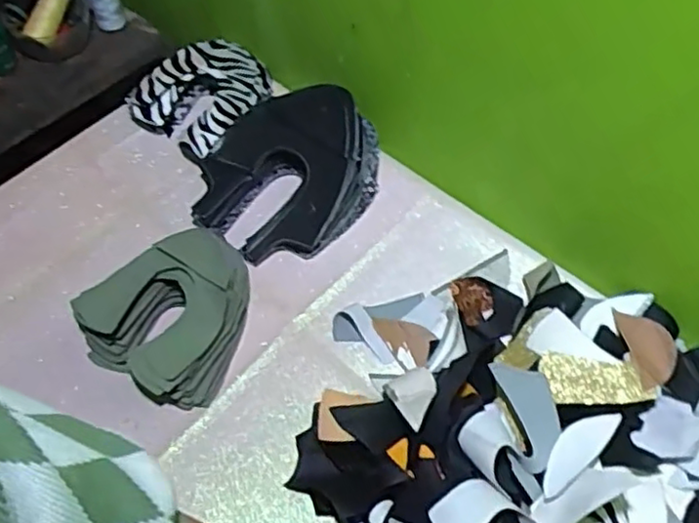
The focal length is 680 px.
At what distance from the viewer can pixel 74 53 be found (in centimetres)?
105.3

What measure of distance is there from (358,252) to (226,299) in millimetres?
197

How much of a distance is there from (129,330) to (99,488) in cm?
46.0

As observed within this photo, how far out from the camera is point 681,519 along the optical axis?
2.252 feet

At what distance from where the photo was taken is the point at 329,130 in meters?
0.864

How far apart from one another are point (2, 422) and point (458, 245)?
645 mm

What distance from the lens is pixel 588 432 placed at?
0.671 m

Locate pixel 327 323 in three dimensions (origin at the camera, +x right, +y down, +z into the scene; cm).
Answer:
(-2.6, 7.3, 80.5)

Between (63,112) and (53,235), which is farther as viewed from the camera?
(63,112)

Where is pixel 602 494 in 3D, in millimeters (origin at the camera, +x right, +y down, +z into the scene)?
(229, 211, 618)

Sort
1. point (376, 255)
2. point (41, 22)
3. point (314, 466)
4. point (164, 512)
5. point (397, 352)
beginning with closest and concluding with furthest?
point (164, 512), point (314, 466), point (397, 352), point (376, 255), point (41, 22)

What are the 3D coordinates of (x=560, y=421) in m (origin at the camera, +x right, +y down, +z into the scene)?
(0.217, 0.164, 0.700)

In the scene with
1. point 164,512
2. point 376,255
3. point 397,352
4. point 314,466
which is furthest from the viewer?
point 376,255

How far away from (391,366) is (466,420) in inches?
5.02

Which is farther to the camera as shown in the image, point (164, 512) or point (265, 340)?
point (265, 340)

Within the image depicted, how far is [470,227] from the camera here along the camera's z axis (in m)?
0.881

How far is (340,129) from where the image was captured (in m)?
0.861

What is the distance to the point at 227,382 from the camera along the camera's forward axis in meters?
0.765

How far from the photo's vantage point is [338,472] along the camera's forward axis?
0.695 metres

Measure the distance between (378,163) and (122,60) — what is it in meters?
0.465

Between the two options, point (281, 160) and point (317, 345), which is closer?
point (317, 345)

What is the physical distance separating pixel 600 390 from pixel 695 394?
4.18 inches

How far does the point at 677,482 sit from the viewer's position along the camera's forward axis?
69.6 centimetres
